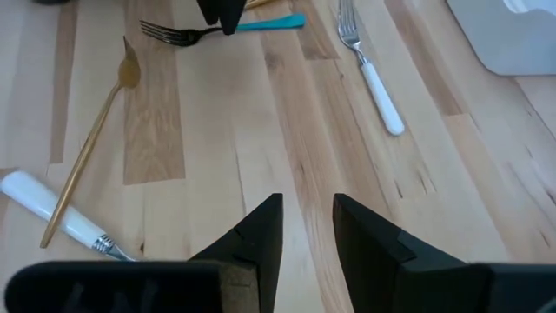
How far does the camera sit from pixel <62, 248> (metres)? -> 0.193 metres
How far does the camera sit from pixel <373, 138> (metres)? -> 0.273 metres
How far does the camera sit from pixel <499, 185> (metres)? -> 0.273 metres
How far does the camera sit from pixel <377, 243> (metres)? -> 0.067 metres
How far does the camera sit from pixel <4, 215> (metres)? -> 0.196 metres
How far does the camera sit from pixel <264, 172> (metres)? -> 0.241 metres
